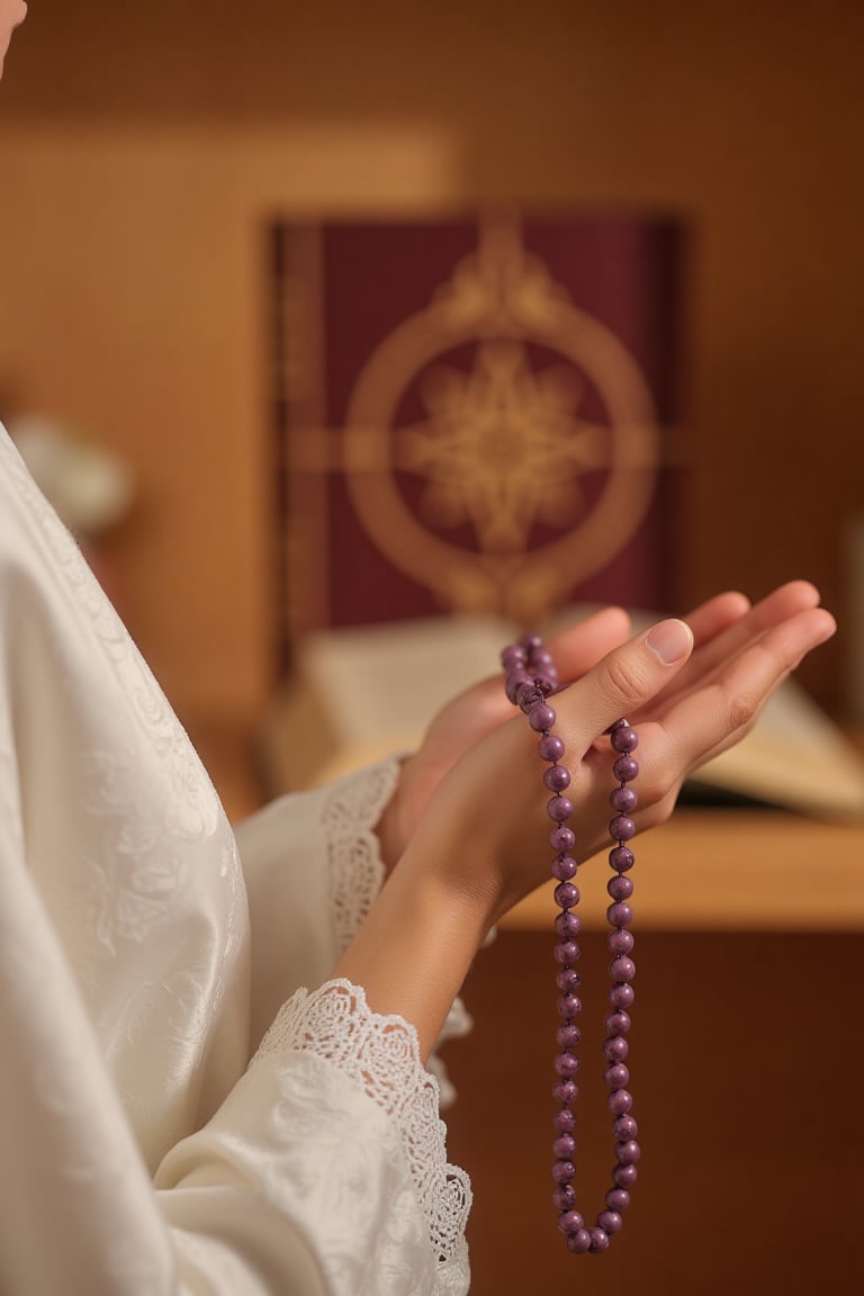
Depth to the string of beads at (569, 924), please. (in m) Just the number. 0.865
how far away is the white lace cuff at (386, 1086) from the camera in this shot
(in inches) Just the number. 32.2
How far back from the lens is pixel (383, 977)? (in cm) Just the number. 84.5
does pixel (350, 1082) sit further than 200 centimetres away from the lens no
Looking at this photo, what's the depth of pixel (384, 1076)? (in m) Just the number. 0.818
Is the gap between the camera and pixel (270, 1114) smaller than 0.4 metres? no
